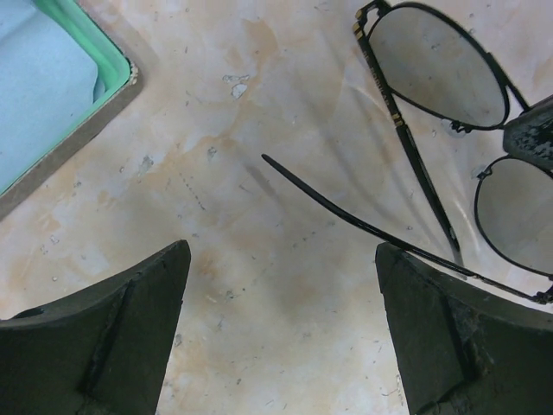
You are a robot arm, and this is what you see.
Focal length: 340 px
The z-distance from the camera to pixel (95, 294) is 90 mm.
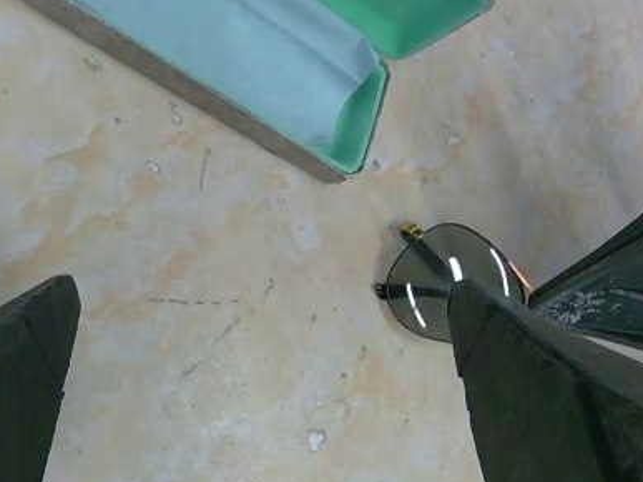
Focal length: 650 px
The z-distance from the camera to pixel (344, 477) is 276 mm.
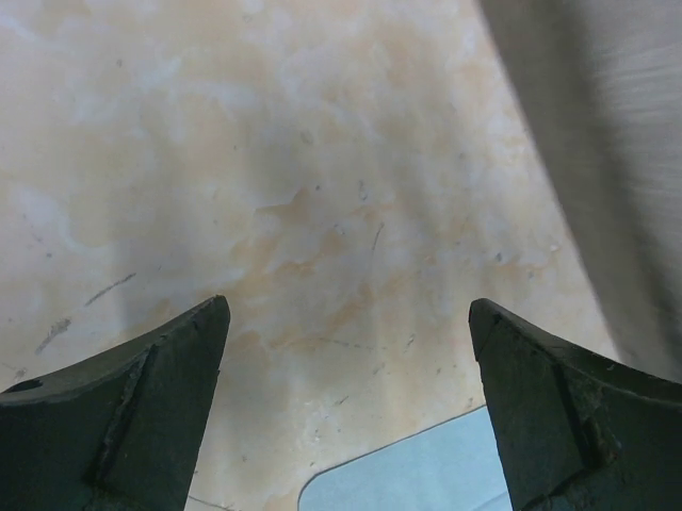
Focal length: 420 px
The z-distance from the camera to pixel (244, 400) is 172 mm.
